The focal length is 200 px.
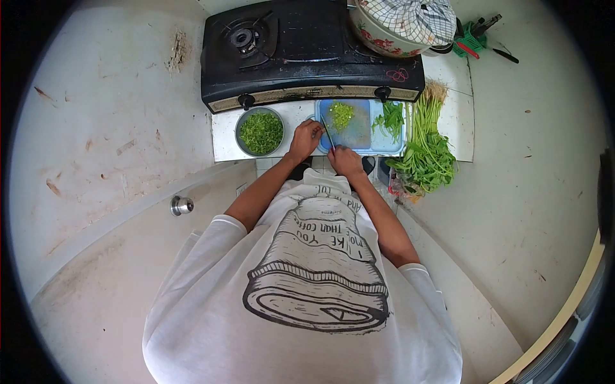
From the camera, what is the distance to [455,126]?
618 mm

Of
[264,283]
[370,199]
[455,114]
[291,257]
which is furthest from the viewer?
[455,114]

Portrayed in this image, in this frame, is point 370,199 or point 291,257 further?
point 370,199

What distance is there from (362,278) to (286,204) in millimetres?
211

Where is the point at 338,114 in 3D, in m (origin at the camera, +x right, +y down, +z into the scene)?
(0.084, -0.271, 0.586)

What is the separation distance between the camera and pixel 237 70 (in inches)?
17.91

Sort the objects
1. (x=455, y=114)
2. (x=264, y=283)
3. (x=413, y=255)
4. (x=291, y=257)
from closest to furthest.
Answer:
(x=264, y=283) → (x=291, y=257) → (x=413, y=255) → (x=455, y=114)

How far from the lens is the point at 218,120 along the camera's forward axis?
2.038 feet

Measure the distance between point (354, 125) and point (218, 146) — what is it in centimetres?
48.7

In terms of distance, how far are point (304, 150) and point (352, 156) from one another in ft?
0.464

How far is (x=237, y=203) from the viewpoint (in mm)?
386

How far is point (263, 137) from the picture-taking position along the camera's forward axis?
0.599 meters

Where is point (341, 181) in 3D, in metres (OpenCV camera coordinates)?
(0.075, -0.047, 0.502)

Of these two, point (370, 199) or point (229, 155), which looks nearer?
point (370, 199)

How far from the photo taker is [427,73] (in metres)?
0.545

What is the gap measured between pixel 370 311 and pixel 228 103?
63.9 cm

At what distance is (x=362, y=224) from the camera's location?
418 mm

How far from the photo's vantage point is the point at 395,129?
61.2 centimetres

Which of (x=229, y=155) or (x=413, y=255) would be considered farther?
(x=229, y=155)

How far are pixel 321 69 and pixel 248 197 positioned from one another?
0.399 m

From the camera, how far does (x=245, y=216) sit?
0.380 metres

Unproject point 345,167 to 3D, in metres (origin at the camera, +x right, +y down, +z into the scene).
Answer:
(0.096, -0.090, 0.550)

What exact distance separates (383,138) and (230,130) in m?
0.542
